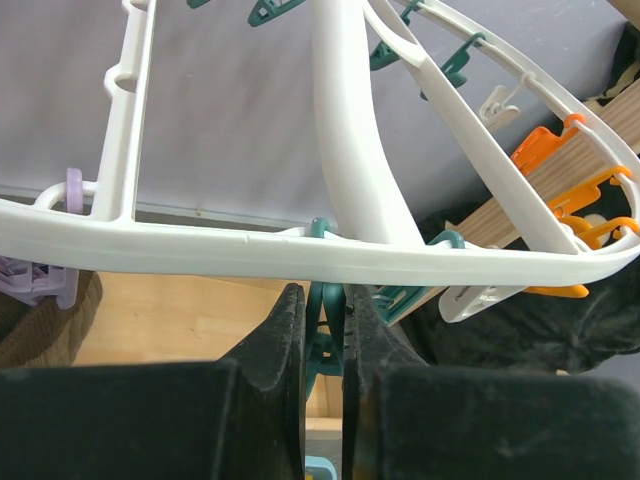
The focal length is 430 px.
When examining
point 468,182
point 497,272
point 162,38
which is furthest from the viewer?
point 468,182

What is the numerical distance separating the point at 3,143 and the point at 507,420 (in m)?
0.640

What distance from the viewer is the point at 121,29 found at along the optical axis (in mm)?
446

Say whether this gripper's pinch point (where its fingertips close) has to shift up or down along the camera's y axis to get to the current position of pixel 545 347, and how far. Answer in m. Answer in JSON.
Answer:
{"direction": "down", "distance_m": 0.144}

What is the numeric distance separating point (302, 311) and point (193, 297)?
524 mm

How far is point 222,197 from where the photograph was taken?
71.0 centimetres

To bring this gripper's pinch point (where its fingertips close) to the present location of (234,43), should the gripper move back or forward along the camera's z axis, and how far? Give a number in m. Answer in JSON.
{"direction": "forward", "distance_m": 0.343}

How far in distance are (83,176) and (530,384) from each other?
66.5cm

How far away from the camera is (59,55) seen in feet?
1.483

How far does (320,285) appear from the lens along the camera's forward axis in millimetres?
130

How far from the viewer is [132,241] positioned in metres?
0.107

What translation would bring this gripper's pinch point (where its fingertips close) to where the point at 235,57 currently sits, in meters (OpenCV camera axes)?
(-0.100, -0.233, 0.359)

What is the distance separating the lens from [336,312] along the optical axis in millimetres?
112

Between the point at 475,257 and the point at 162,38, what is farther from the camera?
the point at 162,38

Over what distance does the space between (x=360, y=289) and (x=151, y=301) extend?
1.664 ft

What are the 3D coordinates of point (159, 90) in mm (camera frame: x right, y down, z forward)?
(-191, -178, 517)

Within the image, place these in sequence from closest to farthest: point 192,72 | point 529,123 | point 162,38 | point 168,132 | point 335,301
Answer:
1. point 335,301
2. point 162,38
3. point 192,72
4. point 168,132
5. point 529,123

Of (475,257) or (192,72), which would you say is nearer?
(475,257)

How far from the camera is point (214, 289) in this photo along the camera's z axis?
2.067 feet

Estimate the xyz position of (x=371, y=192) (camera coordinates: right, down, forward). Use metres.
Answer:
(0.017, -0.016, 0.145)

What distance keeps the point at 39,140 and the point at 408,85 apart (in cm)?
48.2

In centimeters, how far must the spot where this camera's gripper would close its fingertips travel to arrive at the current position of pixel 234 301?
50.7

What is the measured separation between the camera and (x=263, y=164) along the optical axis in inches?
26.30

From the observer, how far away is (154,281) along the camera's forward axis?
1.935 feet

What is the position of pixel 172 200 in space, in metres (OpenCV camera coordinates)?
(-0.232, -0.062, 0.686)

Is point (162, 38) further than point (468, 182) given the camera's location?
No

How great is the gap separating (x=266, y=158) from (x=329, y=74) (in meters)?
0.498
